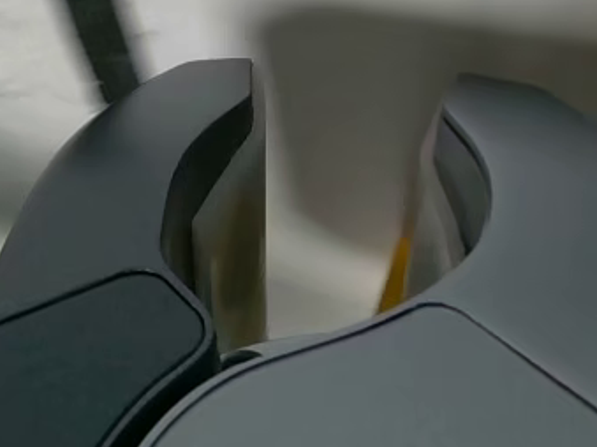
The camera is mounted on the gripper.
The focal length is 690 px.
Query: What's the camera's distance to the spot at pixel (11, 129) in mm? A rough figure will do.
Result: Somewhere near 201 millimetres.
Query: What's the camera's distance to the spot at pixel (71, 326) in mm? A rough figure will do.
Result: Somewhere near 71 millimetres.
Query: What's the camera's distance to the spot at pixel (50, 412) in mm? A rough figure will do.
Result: Somewhere near 64 millimetres.
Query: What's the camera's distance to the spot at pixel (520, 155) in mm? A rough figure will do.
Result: Somewhere near 86 millimetres.
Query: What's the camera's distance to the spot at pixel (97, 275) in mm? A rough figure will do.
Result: Somewhere near 76 millimetres.
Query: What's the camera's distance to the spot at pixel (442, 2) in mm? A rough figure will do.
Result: Somewhere near 124 millimetres.
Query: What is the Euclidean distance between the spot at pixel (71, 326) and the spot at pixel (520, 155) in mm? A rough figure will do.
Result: About 56 millimetres apart.
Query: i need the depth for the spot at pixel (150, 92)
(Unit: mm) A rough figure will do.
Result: 104 millimetres from the camera.
